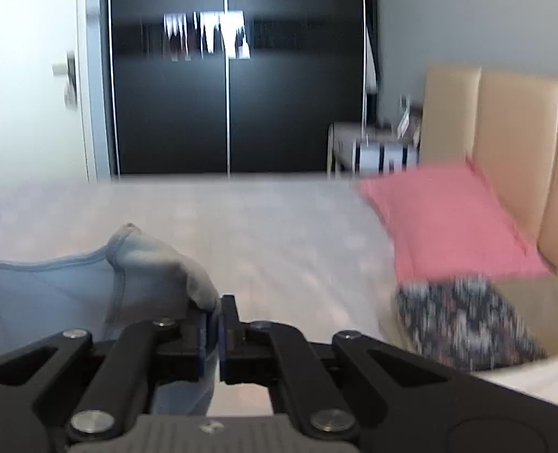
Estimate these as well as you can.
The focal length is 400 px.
Q1. Which of these is closer to the viewer: point (11, 30) or the bed located at (249, 232)? Return JSON.
A1. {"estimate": "bed located at (249, 232)"}

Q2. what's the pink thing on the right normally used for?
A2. It's a pillow, normally used to rest your head on.

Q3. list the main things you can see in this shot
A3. A black gripper, a grey-blue cloth, a bed with a pale sheet, a pink pillow, a patterned dark cushion or cloth, a padded beige headboard, a dark wardrobe and a white door.

Q4. what depth is point (465, 8) at
Answer in meters. Round it. Return JSON.
A4. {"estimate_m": 1.5}

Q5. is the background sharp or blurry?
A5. Blurry and smeared

